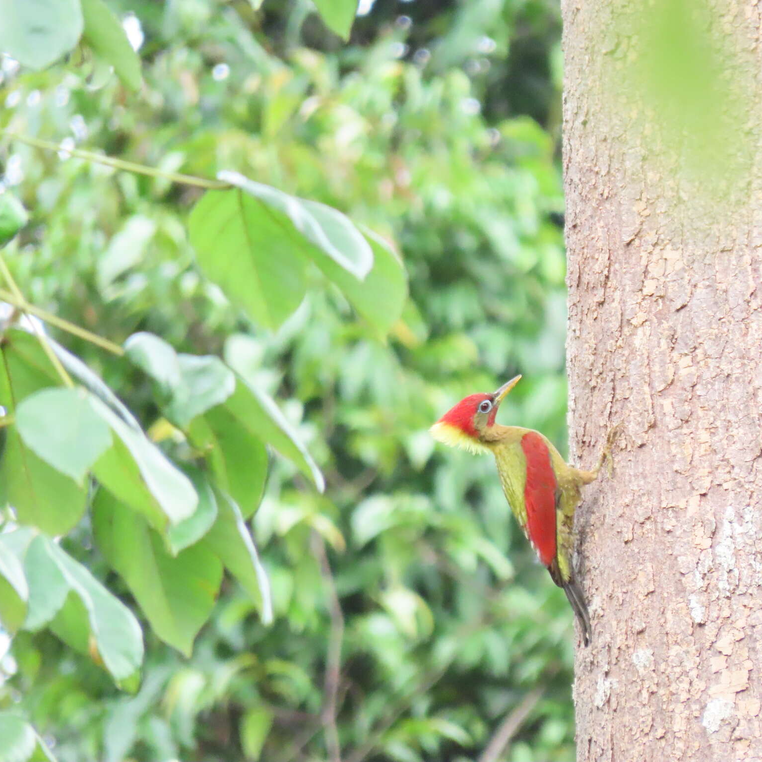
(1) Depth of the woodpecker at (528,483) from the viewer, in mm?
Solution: 1387 millimetres
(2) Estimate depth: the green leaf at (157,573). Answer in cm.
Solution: 103.2 centimetres
